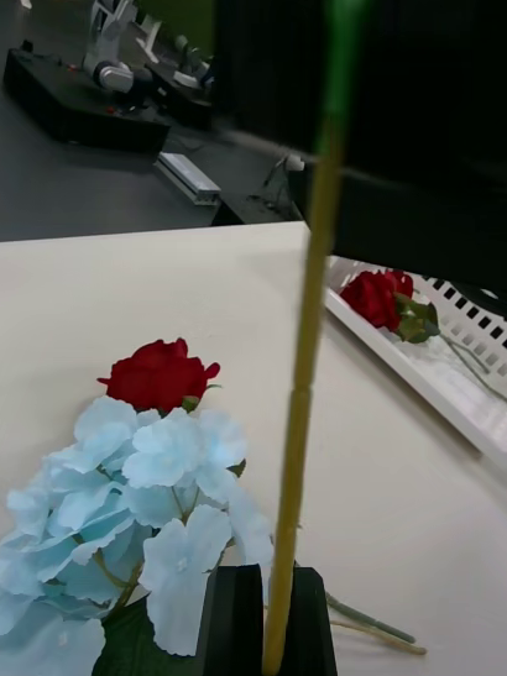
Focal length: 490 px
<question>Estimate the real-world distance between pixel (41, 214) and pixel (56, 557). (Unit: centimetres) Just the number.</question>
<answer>196.3</answer>
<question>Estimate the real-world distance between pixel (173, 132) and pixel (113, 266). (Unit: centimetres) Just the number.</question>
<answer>309.9</answer>
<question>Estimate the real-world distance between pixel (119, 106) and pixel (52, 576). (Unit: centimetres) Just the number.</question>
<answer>287.1</answer>
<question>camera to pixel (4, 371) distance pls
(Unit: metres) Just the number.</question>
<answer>0.383</answer>
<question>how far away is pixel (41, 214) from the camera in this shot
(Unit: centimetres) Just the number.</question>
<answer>194.8</answer>
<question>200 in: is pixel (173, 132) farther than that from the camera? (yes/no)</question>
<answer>No</answer>
